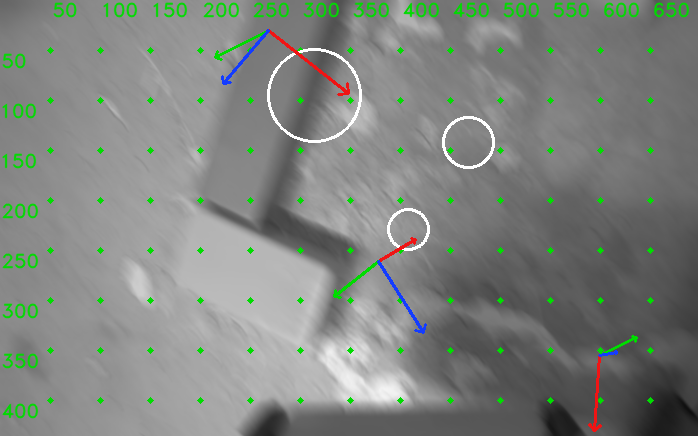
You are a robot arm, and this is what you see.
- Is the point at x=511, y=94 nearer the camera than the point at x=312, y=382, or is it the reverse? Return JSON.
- {"estimate": "point at x=511, y=94"}
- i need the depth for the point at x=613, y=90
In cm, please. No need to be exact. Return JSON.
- {"estimate_cm": 11}
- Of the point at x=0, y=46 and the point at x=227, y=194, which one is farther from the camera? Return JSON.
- {"estimate": "point at x=0, y=46"}
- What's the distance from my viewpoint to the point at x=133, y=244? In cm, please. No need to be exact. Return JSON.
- {"estimate_cm": 19}
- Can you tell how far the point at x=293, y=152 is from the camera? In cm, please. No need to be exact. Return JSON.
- {"estimate_cm": 15}
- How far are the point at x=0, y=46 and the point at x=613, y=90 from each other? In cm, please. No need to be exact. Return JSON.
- {"estimate_cm": 27}
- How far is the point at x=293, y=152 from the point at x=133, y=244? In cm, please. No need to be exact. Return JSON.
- {"estimate_cm": 9}
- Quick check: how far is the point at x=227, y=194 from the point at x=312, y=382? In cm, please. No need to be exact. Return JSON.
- {"estimate_cm": 7}
